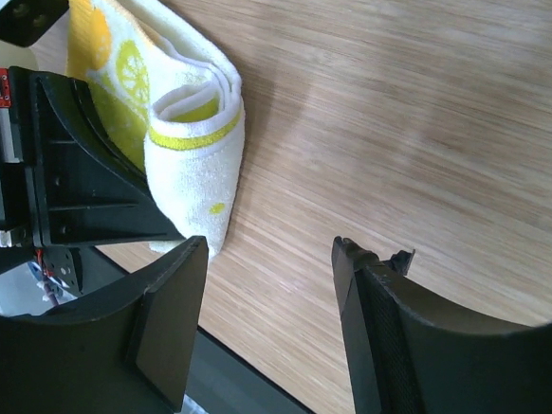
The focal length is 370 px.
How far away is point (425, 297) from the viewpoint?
8.9 cm

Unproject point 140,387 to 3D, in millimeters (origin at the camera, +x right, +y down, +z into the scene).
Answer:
(-29, 39, 80)

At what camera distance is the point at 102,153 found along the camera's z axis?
21.5cm

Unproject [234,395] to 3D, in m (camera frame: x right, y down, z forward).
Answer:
(-0.036, 0.165, 0.325)

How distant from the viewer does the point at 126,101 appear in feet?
0.726

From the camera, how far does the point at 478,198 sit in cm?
14.8

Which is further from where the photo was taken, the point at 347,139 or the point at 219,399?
the point at 219,399

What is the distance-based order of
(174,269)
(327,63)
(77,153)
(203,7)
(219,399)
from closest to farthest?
(174,269) < (327,63) < (203,7) < (77,153) < (219,399)

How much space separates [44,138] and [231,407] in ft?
0.894

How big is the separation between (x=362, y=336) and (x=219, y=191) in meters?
0.118

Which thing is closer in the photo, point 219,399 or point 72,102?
point 72,102

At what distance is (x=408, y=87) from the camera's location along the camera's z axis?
146 mm

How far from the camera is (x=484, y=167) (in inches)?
5.60

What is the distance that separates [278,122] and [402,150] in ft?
0.210

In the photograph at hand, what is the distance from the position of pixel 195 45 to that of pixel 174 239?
11.5 cm

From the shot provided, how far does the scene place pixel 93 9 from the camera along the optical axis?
0.206 meters

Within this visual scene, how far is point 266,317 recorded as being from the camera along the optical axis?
261 mm

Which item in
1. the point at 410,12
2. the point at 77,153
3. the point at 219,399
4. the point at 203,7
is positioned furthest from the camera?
the point at 219,399

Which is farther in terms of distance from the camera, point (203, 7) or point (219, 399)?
point (219, 399)

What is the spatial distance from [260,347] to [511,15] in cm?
24.8

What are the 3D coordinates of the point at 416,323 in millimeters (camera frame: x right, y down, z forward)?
(26, 22, 69)

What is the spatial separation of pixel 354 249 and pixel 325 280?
0.287 ft

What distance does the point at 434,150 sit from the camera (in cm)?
15.0
